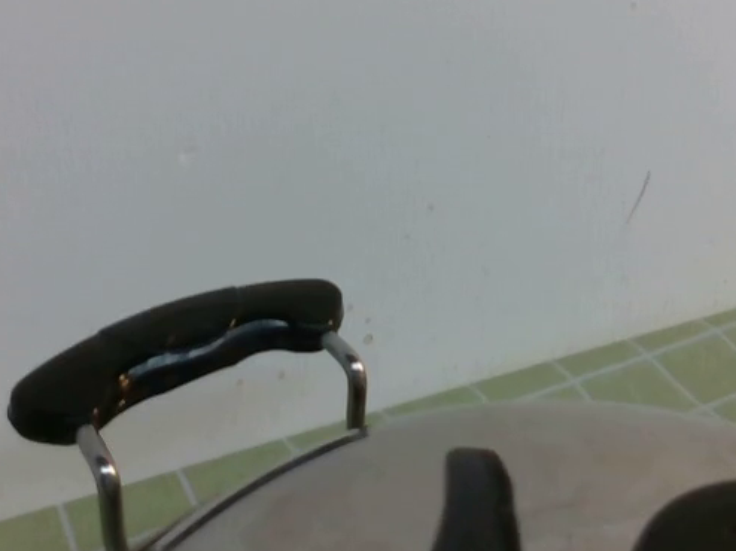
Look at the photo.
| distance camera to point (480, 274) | 42.1cm. |
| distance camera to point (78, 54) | 29.8cm. |
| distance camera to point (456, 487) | 9.9cm. |
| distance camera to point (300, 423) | 43.1cm. |
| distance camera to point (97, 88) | 30.7cm. |
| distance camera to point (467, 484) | 9.9cm. |
